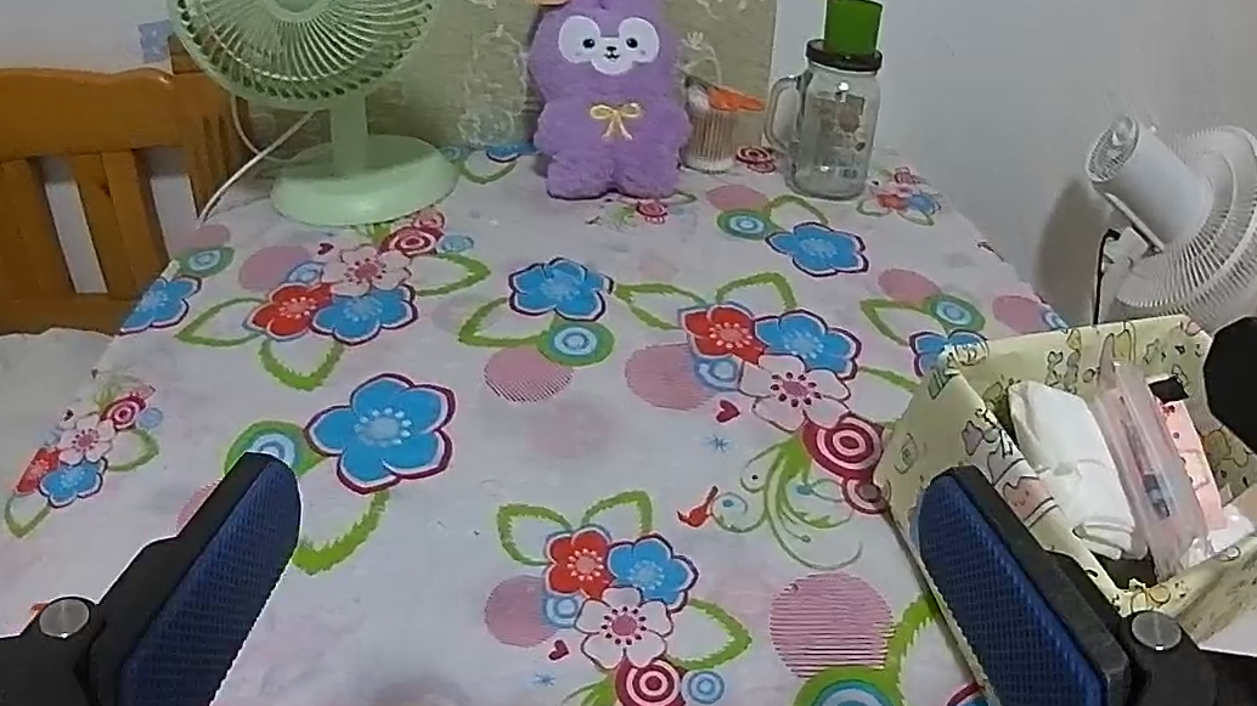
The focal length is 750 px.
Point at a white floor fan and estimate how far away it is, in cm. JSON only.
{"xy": [1207, 212], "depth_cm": 67.2}
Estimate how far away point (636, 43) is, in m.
0.660
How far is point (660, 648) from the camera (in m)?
0.281
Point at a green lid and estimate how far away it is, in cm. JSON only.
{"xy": [850, 20], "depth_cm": 61.7}
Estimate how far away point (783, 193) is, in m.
0.688
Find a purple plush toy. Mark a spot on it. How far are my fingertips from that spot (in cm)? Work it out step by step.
Where the fingertips would meet: pixel (603, 441), depth: about 13.1 cm
Purple plush toy: pixel (613, 124), depth: about 64.1 cm
Ahead = object depth - fingertip depth = 64.1 - 13.1 = 51.0 cm
Right of the fingertips: about 0.7 cm
Down from the fingertips: about -14.0 cm
Total distance = sqrt(ahead^2 + right^2 + down^2) = sqrt(51.0^2 + 0.7^2 + (-14.0)^2) = 52.9 cm
